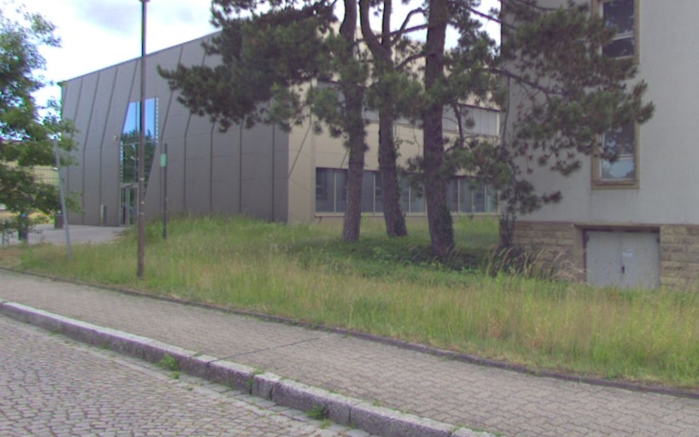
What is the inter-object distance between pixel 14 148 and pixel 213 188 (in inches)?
606

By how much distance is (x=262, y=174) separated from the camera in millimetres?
33093

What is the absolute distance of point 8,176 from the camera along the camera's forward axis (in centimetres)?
2029

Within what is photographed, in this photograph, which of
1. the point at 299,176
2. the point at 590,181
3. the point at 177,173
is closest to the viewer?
the point at 590,181

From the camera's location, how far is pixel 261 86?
15.9 metres

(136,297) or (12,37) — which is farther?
(12,37)

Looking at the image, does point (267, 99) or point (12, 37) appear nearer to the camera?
point (267, 99)

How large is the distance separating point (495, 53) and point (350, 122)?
3589 millimetres

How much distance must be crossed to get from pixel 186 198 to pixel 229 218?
9.72 m

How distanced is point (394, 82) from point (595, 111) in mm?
4366

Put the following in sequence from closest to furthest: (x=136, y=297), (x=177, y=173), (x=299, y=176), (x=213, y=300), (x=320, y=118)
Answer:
(x=213, y=300) < (x=136, y=297) < (x=320, y=118) < (x=299, y=176) < (x=177, y=173)

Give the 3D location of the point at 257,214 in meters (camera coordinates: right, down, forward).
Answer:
(-4.23, -0.20, 33.56)

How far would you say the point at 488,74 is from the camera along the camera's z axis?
13.9 metres

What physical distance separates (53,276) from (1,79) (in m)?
9.78

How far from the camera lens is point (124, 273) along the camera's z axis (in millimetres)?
13159

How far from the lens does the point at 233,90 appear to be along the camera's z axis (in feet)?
55.5

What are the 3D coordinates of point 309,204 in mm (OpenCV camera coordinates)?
(-1749, -605, 32195)

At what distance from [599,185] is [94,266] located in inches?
529

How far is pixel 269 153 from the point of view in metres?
32.6

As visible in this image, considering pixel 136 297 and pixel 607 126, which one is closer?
pixel 136 297

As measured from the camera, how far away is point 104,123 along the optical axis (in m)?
46.4

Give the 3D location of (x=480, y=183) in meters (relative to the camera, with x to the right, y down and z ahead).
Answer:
(2.62, -0.68, 13.75)

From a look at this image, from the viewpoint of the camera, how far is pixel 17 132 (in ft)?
70.2
